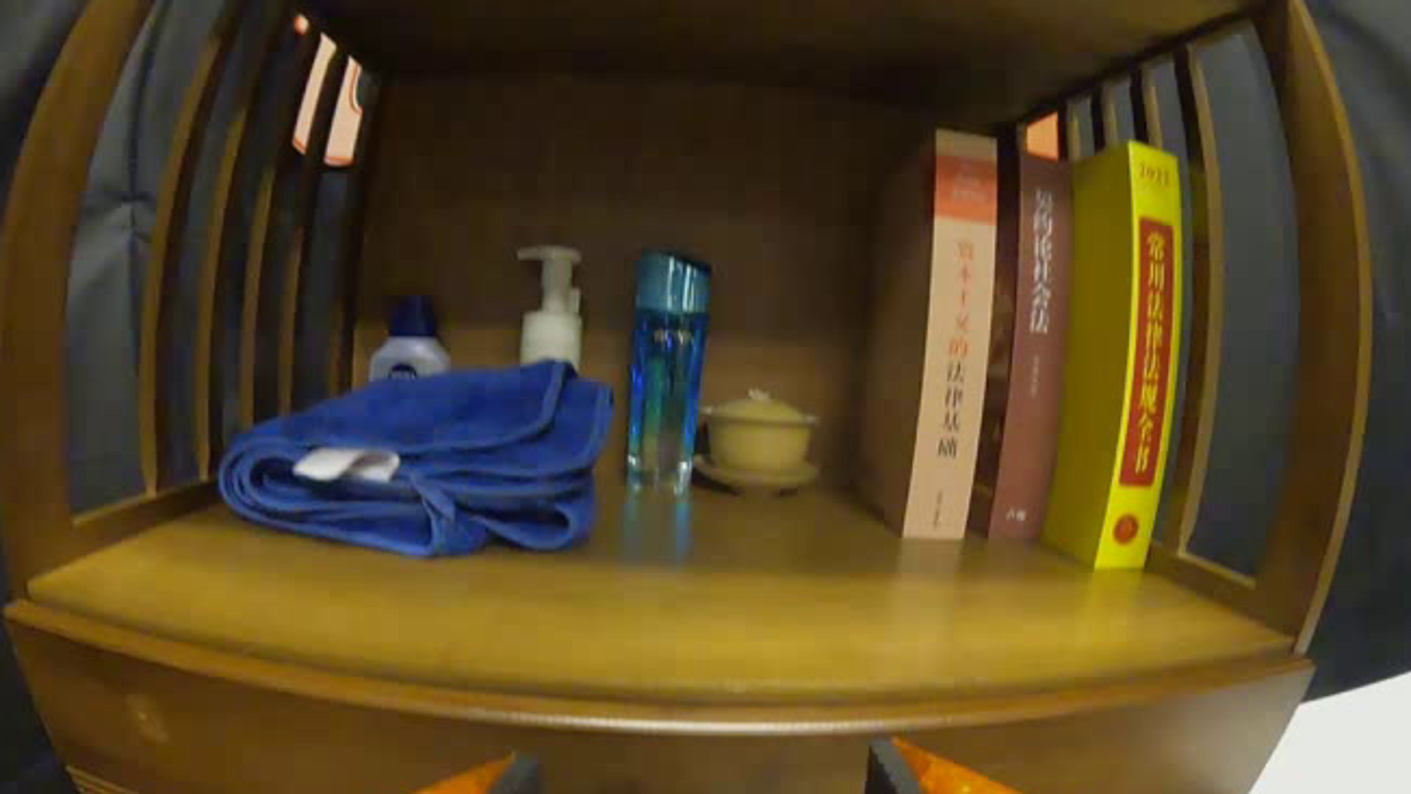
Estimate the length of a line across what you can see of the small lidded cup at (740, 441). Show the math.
Physical span ≈ 7.5 cm
Edge pixels: (701, 441), (809, 441)
Span in pixels = 809 − 701 = 108 px
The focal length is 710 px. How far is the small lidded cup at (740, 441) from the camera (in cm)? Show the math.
Distance = focal length × physical span ÷ span in pixels = 710 × 7.5 ÷ 108 = 49.3 cm
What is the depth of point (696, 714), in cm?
19.6
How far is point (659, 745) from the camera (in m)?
0.190
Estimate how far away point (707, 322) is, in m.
0.491
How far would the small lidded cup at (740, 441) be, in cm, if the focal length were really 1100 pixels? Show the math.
Distance = focal length × physical span ÷ span in pixels = 1100 × 7.5 ÷ 108 = 76.4 cm
